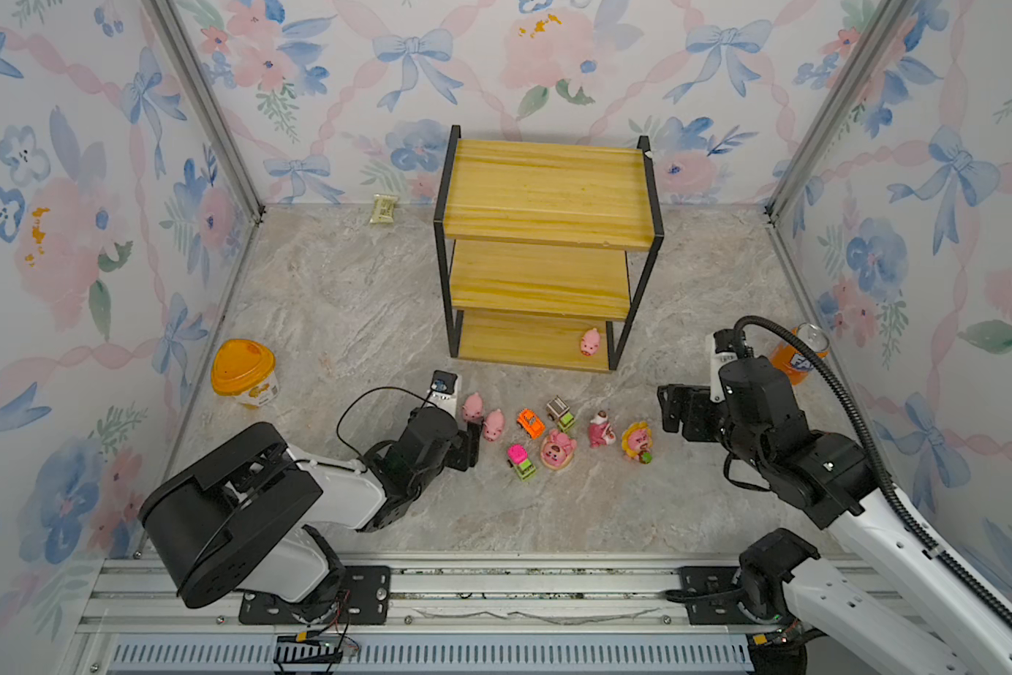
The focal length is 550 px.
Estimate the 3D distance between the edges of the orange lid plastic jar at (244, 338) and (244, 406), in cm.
11.0
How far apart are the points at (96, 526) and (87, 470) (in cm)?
9.2
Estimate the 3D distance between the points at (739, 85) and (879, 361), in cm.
54.9
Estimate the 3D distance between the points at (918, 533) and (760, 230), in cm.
80.5
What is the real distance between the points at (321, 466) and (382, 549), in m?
0.329
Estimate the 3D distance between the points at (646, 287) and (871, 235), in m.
0.503
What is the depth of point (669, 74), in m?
1.011
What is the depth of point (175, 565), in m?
0.431
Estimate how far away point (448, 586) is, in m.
0.776
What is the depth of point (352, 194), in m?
1.231
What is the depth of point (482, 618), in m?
0.744
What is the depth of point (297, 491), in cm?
46.9
